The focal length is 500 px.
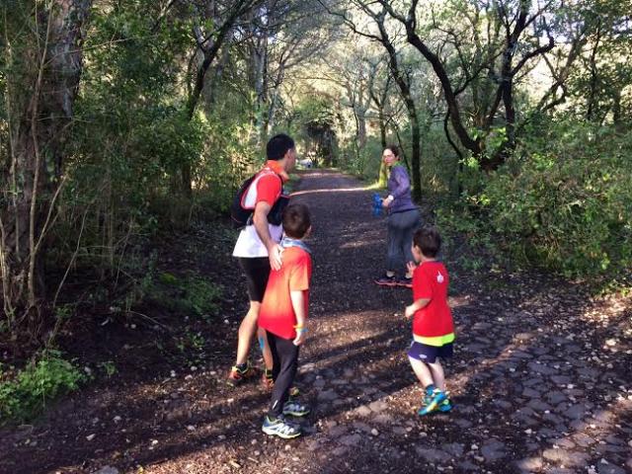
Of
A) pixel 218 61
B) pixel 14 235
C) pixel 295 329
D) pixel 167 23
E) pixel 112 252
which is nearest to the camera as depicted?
pixel 295 329

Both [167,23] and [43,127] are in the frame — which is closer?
[43,127]

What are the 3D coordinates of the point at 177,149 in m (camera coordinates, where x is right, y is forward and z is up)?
(-2.12, 7.59, 1.34)

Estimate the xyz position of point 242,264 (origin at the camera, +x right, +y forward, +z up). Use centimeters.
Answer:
(-58, 393, -21)

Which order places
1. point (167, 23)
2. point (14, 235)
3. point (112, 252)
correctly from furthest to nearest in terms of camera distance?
1. point (167, 23)
2. point (112, 252)
3. point (14, 235)

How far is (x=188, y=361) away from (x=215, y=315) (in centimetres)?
121

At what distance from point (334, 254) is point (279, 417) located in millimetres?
5949

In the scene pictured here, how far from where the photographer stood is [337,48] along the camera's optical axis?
110 ft

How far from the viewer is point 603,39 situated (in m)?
11.4

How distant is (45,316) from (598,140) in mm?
6936

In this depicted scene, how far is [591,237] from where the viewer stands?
627 centimetres

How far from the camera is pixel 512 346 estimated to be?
519 centimetres

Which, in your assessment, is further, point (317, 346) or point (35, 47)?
point (317, 346)

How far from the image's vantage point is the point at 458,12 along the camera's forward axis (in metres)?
12.4

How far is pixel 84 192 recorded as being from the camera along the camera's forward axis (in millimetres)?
4797

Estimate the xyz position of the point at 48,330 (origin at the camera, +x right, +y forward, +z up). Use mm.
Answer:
(-2308, 4293, -806)

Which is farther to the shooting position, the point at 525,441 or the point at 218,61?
the point at 218,61

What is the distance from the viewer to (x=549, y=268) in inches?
288

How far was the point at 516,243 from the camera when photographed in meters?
7.30

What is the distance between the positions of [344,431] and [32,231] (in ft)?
9.59

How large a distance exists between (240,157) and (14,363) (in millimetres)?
7690

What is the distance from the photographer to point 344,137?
165 feet

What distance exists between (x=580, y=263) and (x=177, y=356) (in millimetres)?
5207
